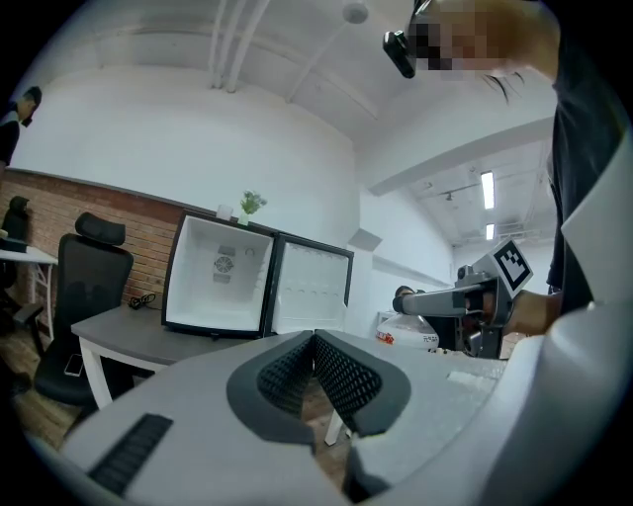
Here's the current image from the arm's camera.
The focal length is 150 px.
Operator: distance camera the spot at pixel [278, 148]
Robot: 1249 mm
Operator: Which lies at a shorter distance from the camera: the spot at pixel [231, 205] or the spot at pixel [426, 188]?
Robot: the spot at pixel [231, 205]
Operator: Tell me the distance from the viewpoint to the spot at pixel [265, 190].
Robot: 1161 mm
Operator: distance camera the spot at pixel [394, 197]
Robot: 2190 mm
